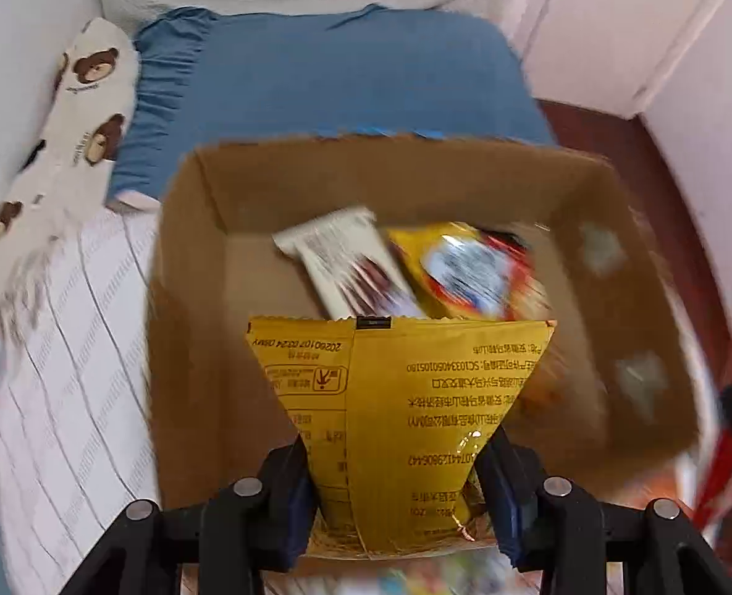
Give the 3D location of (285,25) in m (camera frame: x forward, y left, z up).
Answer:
(0.913, 0.260, 0.814)

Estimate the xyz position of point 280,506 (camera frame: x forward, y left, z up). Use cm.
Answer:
(7.3, 2.0, -4.5)

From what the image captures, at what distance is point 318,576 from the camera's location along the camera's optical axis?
22.0 cm

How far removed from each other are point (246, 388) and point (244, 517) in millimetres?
196

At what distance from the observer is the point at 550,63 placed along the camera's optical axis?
128.3 centimetres

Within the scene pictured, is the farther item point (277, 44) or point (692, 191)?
point (692, 191)

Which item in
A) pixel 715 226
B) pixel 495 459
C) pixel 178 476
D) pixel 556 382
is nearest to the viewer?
pixel 495 459

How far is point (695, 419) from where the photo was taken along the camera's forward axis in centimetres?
16.9

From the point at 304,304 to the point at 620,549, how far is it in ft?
0.828

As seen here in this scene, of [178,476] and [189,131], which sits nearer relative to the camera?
[178,476]

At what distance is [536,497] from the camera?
0.068 m

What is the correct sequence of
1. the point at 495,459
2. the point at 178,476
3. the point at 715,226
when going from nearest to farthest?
the point at 495,459 < the point at 178,476 < the point at 715,226

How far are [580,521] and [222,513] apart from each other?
0.074 m

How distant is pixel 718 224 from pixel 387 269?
5.860 ft

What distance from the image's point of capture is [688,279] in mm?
1196

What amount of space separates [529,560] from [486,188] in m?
0.268

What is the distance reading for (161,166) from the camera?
75.2 cm

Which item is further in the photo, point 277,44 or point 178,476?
point 277,44

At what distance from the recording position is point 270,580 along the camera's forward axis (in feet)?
0.713

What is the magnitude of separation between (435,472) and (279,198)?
0.227 meters

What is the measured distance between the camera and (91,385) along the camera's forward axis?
268 millimetres

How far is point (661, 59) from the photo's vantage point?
1.114m

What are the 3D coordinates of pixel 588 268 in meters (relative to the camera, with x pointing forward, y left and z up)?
(0.282, -0.187, 0.026)
